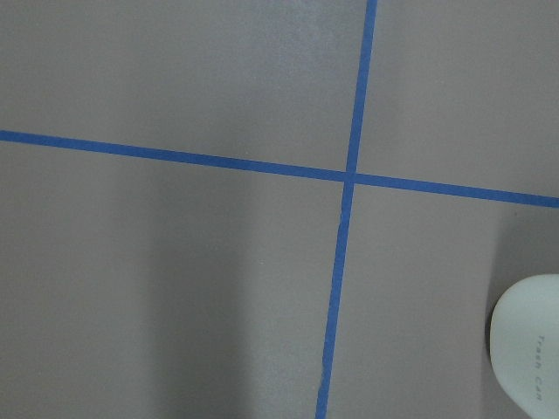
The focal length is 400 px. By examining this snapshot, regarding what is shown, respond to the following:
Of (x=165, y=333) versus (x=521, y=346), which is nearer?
(x=521, y=346)

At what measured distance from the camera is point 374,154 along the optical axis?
39.2cm

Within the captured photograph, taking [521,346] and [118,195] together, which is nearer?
[521,346]

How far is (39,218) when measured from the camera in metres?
0.391

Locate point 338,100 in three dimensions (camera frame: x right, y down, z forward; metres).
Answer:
(0.057, -0.104, 0.392)

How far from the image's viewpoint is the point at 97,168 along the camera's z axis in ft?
1.283

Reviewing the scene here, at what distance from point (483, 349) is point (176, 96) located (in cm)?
38.6

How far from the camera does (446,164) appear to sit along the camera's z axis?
1.284 feet

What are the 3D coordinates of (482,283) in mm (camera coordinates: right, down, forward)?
(197, 73, 391)

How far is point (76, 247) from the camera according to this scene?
39.0 cm

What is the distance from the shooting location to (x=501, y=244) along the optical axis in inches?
15.40

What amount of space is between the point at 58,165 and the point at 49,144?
2.2 cm

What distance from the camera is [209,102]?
392mm

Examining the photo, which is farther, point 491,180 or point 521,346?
point 491,180

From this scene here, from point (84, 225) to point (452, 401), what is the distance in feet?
1.298

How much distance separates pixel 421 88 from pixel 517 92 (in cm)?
9.4

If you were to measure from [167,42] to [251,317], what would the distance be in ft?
0.919

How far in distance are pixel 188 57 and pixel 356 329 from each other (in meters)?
0.311

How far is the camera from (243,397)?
0.390 metres

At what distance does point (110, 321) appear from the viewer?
0.390m

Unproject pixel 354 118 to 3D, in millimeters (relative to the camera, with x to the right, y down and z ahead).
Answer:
(72, -87, 392)
